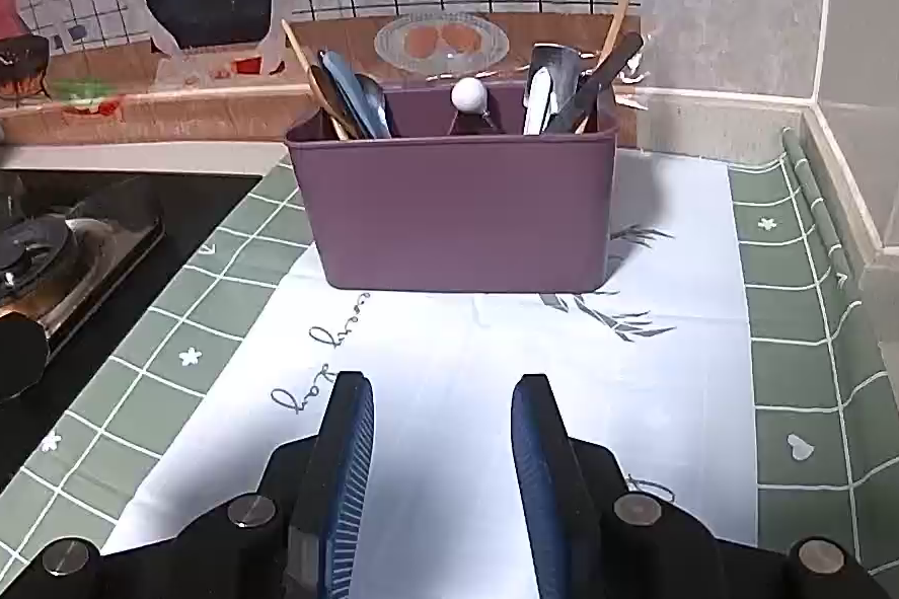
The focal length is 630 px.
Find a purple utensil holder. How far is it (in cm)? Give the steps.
Position in the image: (422, 213)
Edge pixels: (300, 187), (610, 187)
Size in the image = 610 - 300 = 310 px
True size: about 17.8 cm
Distance = focal length * true size / size in the image = 630 * 17.8 / 310 = 36.2 cm
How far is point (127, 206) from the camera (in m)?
0.46
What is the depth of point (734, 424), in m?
0.28
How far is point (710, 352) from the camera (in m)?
0.32
